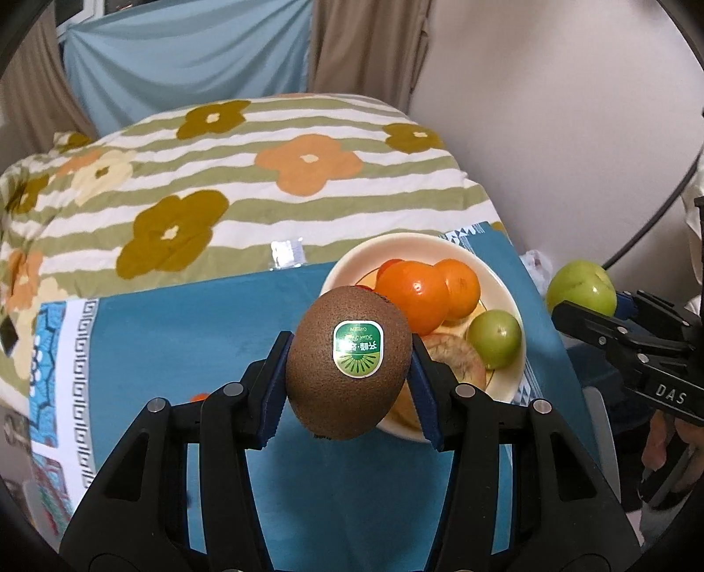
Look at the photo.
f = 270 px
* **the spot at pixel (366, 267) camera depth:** 26 cm
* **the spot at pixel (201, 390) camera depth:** 19 cm
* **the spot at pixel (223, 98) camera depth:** 106 cm
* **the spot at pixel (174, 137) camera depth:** 71 cm
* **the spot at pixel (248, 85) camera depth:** 106 cm
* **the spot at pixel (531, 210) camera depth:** 72 cm
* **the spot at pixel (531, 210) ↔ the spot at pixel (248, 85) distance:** 136 cm
